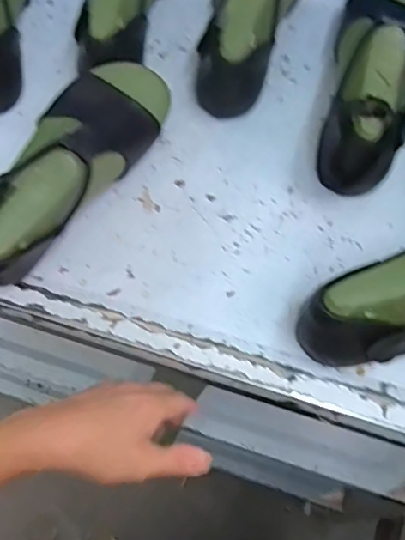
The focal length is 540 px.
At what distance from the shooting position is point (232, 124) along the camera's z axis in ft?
1.725

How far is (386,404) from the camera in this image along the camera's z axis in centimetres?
40.6

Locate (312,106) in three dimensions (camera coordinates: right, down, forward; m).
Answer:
(0.103, -0.154, 0.539)

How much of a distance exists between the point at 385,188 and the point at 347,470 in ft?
1.130

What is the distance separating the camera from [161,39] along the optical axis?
571mm

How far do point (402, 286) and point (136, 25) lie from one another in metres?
0.331

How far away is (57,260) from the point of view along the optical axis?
0.454m

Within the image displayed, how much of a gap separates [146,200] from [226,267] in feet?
0.318

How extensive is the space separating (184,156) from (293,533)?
2.604 ft

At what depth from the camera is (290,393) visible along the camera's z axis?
0.408 meters

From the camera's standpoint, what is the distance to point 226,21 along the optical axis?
0.480m

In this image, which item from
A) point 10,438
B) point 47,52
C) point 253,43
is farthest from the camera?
point 47,52

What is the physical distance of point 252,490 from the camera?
1.028m

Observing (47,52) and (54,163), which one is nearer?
(54,163)

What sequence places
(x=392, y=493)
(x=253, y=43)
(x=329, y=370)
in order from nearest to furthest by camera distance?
(x=329, y=370)
(x=253, y=43)
(x=392, y=493)

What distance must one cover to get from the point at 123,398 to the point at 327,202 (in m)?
0.248

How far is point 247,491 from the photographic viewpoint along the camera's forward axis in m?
1.030

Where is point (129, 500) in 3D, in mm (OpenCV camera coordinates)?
(-141, 446, 992)

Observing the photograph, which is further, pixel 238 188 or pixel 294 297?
pixel 238 188

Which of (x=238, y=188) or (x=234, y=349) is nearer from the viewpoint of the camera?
(x=234, y=349)

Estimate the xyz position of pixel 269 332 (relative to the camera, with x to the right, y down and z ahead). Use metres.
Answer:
(0.053, 0.051, 0.432)

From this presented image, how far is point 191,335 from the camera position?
1.394ft

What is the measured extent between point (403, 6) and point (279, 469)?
0.656 m
